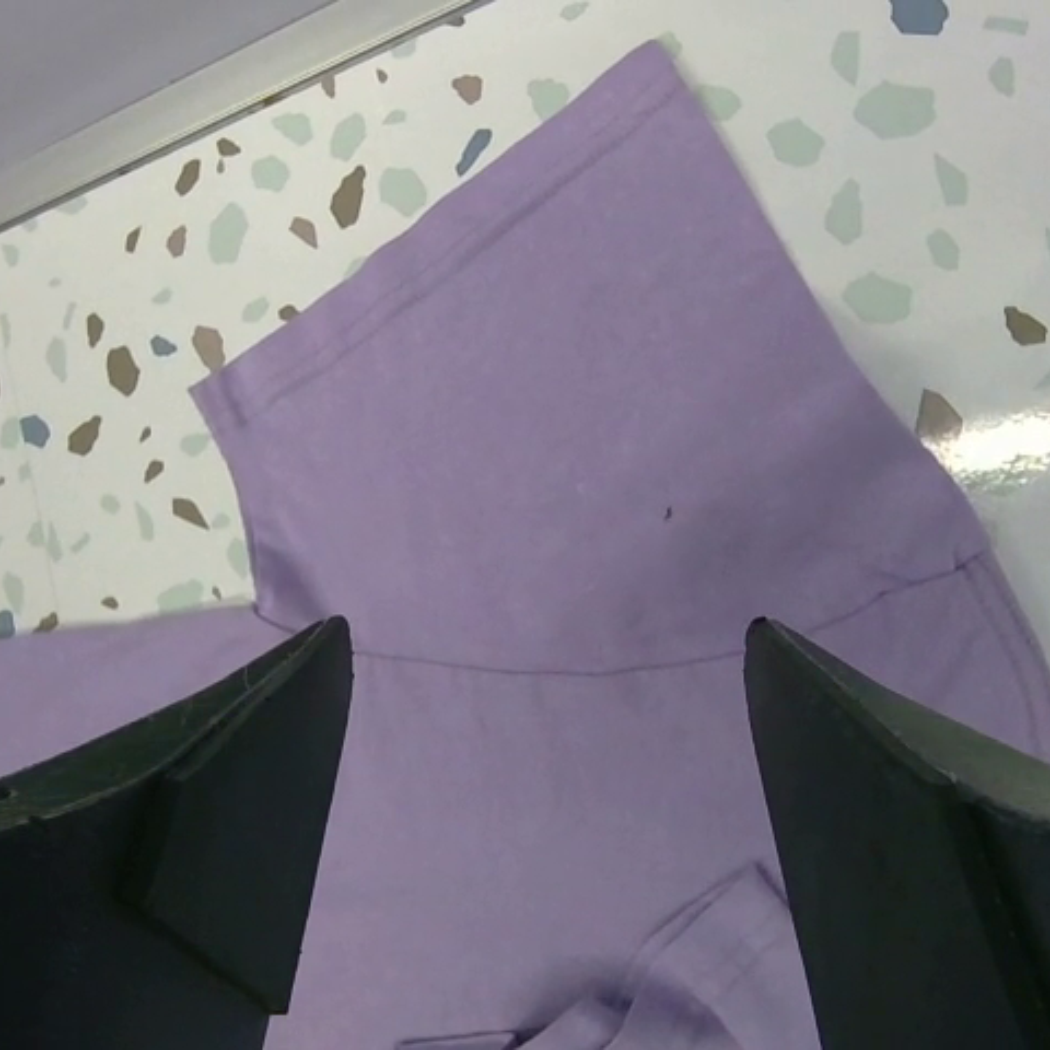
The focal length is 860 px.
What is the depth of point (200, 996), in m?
0.086
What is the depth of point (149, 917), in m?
0.075
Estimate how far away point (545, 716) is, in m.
0.270
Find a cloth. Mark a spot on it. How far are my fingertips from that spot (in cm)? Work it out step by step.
Where the fingertips would meet: at (545, 642), depth ≈ 14.9 cm
Cloth: at (576, 438), depth ≈ 26.3 cm
Ahead = object depth − fingertip depth = 26.3 − 14.9 = 11.4 cm
Right of the fingertips ≈ 0.8 cm
Down from the fingertips ≈ -4.8 cm
Distance = √(ahead² + right² + down²) = √(11.4² + 0.8² + (-4.8)²) = 12.4 cm
